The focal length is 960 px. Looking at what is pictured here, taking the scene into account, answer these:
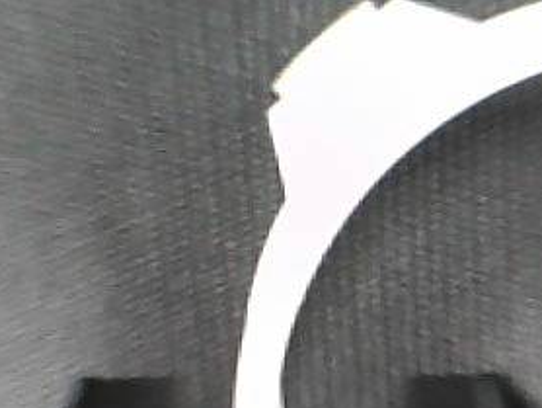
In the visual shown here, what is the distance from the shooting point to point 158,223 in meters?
0.153

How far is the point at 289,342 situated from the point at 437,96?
4.7 cm

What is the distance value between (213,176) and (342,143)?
0.031m

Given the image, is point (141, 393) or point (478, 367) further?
point (478, 367)

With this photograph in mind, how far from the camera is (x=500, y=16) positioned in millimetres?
134

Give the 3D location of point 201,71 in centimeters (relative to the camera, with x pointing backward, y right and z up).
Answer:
(-14.6, -1.1, 2.0)

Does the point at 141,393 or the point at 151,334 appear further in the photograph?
the point at 151,334

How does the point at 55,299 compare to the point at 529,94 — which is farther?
the point at 55,299

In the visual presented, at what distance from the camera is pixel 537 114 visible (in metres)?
0.137

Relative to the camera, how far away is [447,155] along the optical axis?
14.0 centimetres

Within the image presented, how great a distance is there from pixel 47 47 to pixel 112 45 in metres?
0.010

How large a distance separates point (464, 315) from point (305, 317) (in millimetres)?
24

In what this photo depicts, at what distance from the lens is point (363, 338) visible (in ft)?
0.485

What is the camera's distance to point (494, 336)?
146 millimetres

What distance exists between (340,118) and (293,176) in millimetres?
12

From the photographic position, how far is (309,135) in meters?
0.132

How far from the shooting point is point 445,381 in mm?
108

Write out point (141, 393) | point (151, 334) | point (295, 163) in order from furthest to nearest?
point (151, 334) > point (295, 163) > point (141, 393)

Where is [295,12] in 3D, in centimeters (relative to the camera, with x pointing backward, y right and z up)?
(-14.2, 0.4, 2.8)

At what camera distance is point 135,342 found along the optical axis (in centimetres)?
15.8

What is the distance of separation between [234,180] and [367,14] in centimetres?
3.3

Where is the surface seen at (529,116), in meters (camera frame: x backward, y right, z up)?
(-0.137, 0.037, 0.013)

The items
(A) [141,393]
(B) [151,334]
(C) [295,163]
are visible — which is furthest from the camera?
(B) [151,334]
